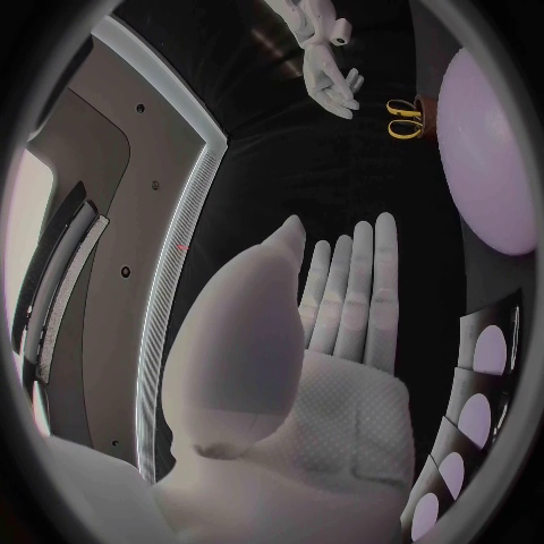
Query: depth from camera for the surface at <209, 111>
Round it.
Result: Roughly 113 cm from the viewpoint.
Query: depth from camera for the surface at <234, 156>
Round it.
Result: Roughly 134 cm from the viewpoint.
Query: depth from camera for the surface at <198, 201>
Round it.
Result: Roughly 135 cm from the viewpoint.
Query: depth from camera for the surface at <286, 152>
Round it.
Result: Roughly 98 cm from the viewpoint.
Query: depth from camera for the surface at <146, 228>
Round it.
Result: Roughly 99 cm from the viewpoint.
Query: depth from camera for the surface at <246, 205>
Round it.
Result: Roughly 104 cm from the viewpoint.
